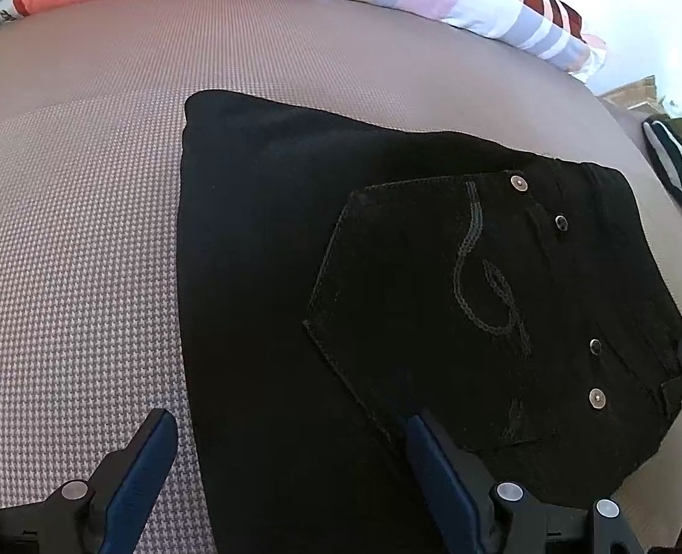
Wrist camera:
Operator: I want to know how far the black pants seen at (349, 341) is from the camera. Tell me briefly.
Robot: About 12.3cm from the camera.
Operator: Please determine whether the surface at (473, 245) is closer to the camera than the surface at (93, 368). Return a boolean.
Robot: false
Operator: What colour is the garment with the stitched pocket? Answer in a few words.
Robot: Black
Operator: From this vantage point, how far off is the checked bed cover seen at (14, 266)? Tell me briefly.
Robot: Roughly 12.5cm.
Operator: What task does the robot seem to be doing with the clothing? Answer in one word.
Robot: Folding
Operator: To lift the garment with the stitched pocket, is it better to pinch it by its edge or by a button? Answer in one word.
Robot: Edge
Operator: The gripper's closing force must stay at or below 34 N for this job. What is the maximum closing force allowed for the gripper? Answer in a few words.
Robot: 34 N
